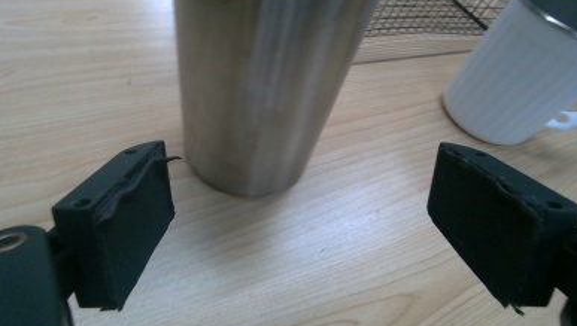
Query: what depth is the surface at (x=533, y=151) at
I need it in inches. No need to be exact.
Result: The surface at (x=533, y=151) lies at roughly 11 in from the camera.
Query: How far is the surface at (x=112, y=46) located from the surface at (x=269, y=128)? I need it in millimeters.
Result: A straight line from the surface at (x=112, y=46) to the surface at (x=269, y=128) would be 188 mm long.
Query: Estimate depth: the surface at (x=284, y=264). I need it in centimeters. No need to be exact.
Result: The z-distance from the camera to the surface at (x=284, y=264) is 19 cm.
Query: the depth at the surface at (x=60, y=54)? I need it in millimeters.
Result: The camera sees the surface at (x=60, y=54) at a depth of 245 mm.
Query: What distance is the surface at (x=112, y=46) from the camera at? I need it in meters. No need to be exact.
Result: In this image, the depth of the surface at (x=112, y=46) is roughly 0.26 m.
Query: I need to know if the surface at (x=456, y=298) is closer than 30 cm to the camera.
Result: Yes.
